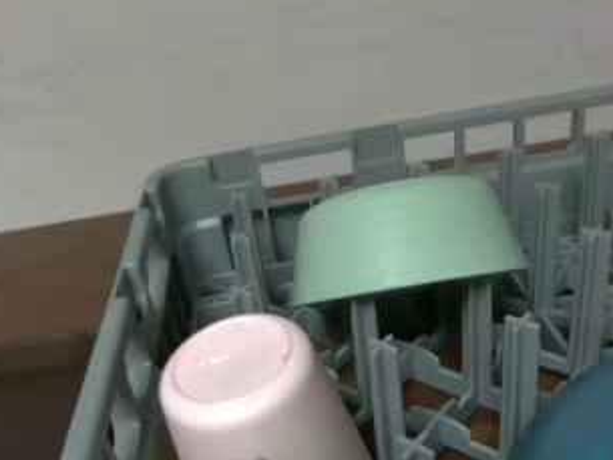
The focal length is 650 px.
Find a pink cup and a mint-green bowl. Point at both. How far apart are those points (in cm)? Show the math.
Pink cup: pixel (252, 406), depth ≈ 21.2 cm
Mint-green bowl: pixel (409, 234), depth ≈ 28.5 cm
Gap across the image ≈ 9.0 cm
Depth gap = 28.5 - 21.2 = 7.3 cm
Total distance = sqrt(gap across the image^2 + depth gap^2) = sqrt(9.0^2 + 7.3^2) = 11.6 cm
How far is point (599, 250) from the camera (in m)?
0.297
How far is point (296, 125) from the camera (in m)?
0.596
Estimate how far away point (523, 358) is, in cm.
26.2
